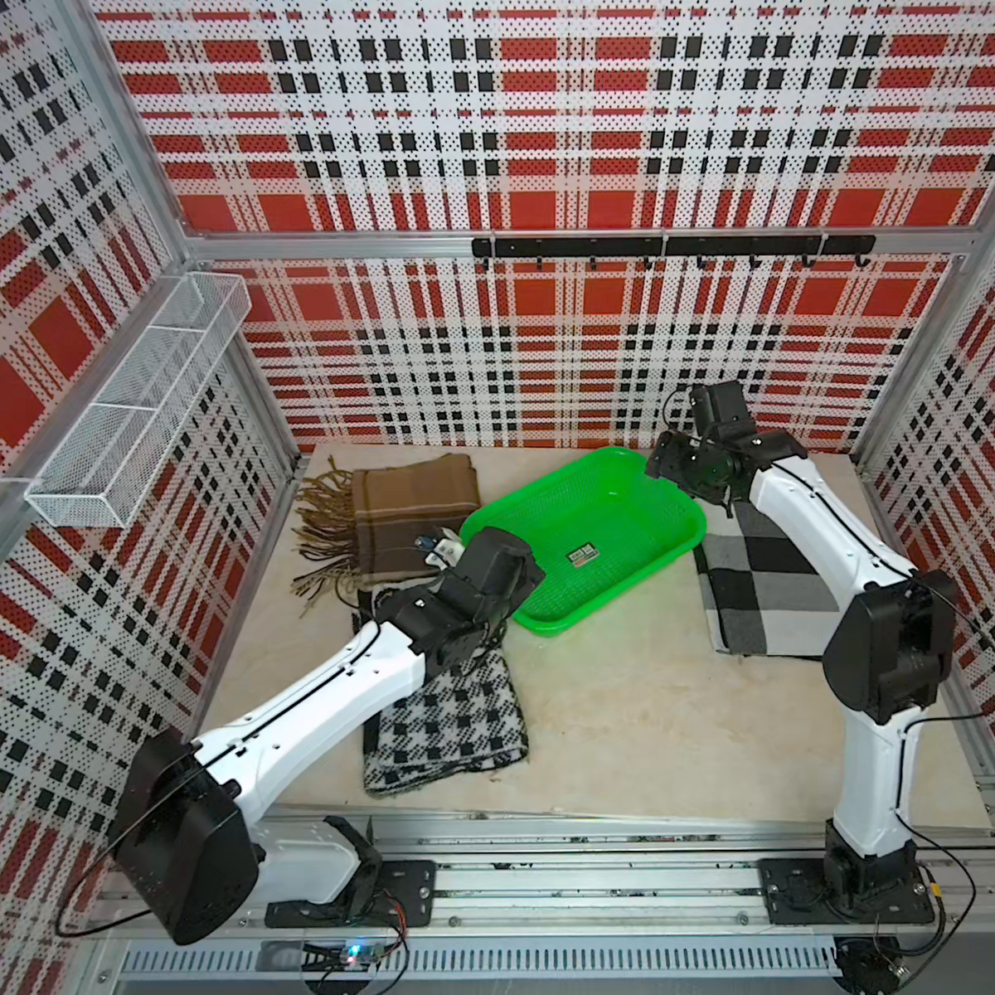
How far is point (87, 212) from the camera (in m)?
0.746
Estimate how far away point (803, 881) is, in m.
0.750
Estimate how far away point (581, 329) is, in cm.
107.2
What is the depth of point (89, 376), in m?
0.736
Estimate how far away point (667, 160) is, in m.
0.845
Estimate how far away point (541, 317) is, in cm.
105.3
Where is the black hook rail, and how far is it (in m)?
(812, 249), 0.905 m
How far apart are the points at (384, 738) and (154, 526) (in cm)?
44.6
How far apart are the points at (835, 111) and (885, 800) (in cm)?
83.7
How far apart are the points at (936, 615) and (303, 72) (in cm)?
93.9
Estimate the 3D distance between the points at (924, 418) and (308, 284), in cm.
108.5
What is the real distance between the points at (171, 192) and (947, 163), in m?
1.093
